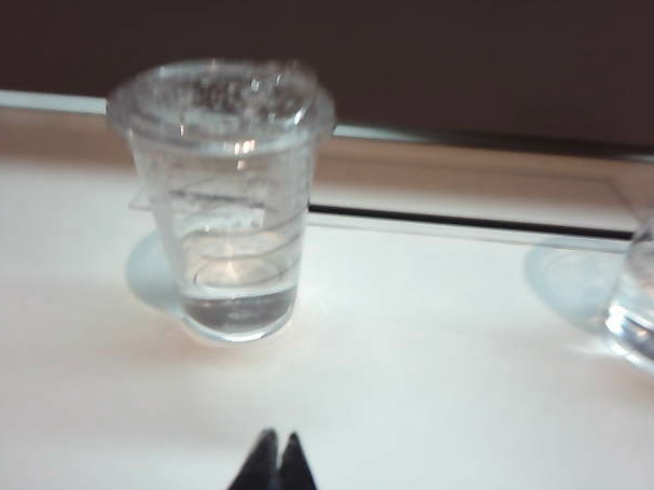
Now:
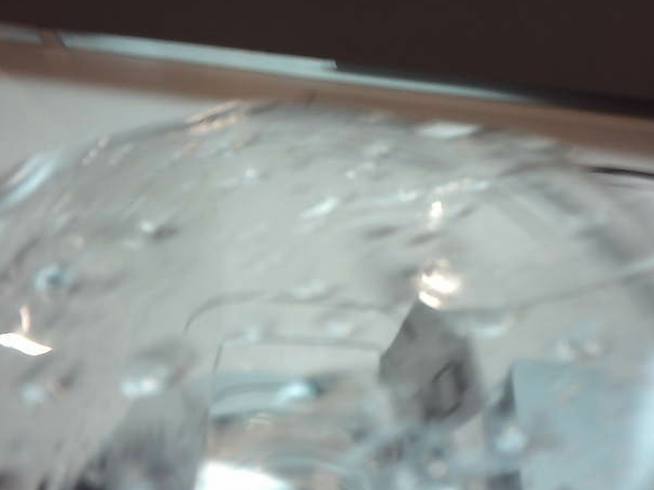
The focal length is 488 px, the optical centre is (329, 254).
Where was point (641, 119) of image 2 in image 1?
[521, 155]
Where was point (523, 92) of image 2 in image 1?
[408, 134]
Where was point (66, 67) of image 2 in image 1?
out of view
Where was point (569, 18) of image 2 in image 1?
[443, 66]
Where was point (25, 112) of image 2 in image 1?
out of view
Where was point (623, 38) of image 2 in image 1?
[496, 82]
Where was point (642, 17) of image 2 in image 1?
[513, 62]
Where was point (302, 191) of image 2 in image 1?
hidden
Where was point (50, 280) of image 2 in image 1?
out of view
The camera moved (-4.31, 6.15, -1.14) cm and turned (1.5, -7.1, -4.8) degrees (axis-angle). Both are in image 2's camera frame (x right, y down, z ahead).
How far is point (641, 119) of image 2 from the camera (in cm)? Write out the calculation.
In image 1: (521, 155)
Lens distortion: small
Corrected for the turn = (521, 155) rotated by (-1.5, 7.1, 4.8) degrees = (601, 183)
Disparity in y = 183 − 119 = 64 px
Pixels from centre = 183 − 254 = -71 px
Depth = (focal length × move down − pixels from centre × move ahead) ÷ disparity = (488 × 6.15 − (-71) × (-1.14)) ÷ 64 = (3001.2 − 80.94) ÷ 64 = 2920.26 ÷ 64 = 45.6 cm
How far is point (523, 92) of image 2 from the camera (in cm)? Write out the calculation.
In image 1: (408, 134)
Lens distortion: small
Corrected for the turn = (408, 134) rotated by (-1.5, 7.1, 4.8) degrees = (481, 154)
Disparity in y = 154 − 92 = 62 px
Pixels from centre = 154 − 254 = -100 px
Depth = (focal length × move down − pixels from centre × move ahead) ÷ disparity = (488 × 6.15 − (-100) × (-1.14)) ÷ 62 = (3001.2 − 114) ÷ 62 = 2887.2 ÷ 62 = 46.6 cm
